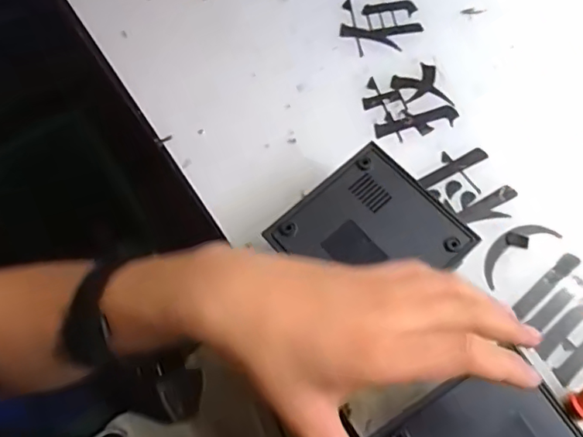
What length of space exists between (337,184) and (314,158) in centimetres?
8.5

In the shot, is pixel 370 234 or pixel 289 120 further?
pixel 289 120

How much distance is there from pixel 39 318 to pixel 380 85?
323 millimetres

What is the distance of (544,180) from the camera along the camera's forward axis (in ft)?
1.387

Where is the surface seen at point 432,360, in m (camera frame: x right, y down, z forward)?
(0.067, 0.067, 0.255)

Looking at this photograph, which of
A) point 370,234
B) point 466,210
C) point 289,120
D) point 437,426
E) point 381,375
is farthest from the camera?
point 289,120

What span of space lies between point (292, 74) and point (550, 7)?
26.4 centimetres

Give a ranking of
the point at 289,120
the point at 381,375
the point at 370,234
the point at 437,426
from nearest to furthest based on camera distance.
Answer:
1. the point at 381,375
2. the point at 437,426
3. the point at 370,234
4. the point at 289,120

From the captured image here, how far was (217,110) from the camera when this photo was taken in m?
0.486

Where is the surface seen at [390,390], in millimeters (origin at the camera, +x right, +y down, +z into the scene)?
(70, 120, 381)

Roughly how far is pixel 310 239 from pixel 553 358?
0.635 ft

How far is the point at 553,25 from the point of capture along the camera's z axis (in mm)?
479

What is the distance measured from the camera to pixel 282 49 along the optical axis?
496 mm

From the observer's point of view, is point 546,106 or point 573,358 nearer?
point 573,358

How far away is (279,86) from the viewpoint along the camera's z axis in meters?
0.485

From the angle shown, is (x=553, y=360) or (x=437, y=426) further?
(x=553, y=360)

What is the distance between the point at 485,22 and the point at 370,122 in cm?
16.3

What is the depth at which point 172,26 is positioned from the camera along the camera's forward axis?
0.530 meters

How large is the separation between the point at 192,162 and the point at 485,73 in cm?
27.6

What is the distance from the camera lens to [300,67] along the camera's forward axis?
48.8 centimetres

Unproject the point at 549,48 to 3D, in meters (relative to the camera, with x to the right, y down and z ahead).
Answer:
(0.242, -0.159, 0.469)

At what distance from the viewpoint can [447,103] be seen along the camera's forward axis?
463 millimetres

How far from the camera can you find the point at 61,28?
867 mm
